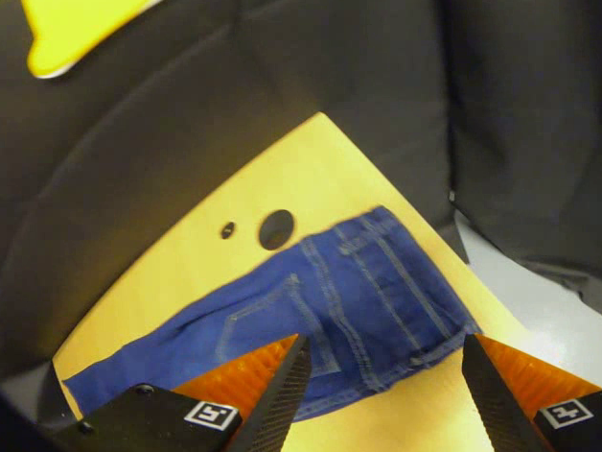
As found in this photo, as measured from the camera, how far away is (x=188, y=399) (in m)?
0.081

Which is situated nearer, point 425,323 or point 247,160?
point 425,323

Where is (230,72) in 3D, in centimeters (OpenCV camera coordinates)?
(-9.1, -19.2, 30.4)

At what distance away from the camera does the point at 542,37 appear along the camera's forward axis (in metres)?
0.216

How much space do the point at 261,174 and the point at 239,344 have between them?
251 mm

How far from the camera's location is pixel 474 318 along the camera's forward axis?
0.217 metres

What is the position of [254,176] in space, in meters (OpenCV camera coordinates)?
(-0.067, -0.078, 0.425)

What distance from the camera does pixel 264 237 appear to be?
14.52 inches

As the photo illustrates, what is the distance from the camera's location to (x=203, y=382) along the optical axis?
0.335 ft

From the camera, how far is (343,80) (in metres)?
0.377

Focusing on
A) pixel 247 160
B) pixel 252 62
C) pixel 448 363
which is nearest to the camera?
pixel 448 363

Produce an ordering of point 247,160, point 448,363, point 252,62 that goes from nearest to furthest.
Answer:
point 448,363 → point 252,62 → point 247,160

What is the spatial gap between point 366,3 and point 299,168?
0.257 metres

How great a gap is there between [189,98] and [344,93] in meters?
0.219

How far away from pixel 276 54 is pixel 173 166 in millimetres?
208

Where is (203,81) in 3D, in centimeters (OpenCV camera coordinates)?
(-12.0, -17.7, 29.9)

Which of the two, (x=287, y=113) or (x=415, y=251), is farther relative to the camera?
(x=287, y=113)

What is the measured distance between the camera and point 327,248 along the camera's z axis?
292 mm

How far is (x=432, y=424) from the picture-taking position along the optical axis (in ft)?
0.668

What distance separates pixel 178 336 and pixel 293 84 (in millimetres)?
387

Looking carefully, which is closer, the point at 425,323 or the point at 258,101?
the point at 425,323

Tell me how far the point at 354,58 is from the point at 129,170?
0.337 metres

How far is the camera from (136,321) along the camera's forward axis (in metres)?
0.456
